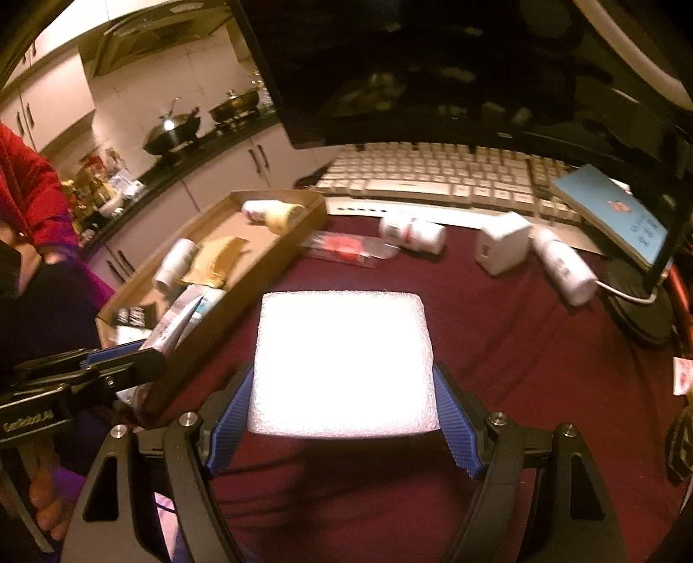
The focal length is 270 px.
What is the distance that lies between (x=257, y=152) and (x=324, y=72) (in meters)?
0.913

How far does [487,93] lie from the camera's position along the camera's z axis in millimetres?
233

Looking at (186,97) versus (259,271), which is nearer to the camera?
(259,271)

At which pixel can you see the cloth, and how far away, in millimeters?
[519, 347], 160 millimeters

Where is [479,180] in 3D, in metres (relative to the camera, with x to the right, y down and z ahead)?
(0.163, -0.136, 0.270)

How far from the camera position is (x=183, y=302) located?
0.497 feet

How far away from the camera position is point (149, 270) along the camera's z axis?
0.311 metres

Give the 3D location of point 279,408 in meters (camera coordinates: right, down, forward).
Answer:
(-0.025, 0.045, 0.097)

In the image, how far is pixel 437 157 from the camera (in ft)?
1.020

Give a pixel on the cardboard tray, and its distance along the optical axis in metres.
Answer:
(242,276), 0.228 metres

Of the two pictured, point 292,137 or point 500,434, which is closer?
point 500,434

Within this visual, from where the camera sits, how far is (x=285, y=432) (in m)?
0.092

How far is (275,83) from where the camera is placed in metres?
0.328

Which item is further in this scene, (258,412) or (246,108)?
(246,108)

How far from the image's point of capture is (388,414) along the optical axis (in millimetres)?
95

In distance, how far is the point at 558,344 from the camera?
15.0 centimetres

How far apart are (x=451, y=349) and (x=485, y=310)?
0.150ft

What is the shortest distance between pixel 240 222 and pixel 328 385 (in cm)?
34.7

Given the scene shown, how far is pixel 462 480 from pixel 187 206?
1.109 meters
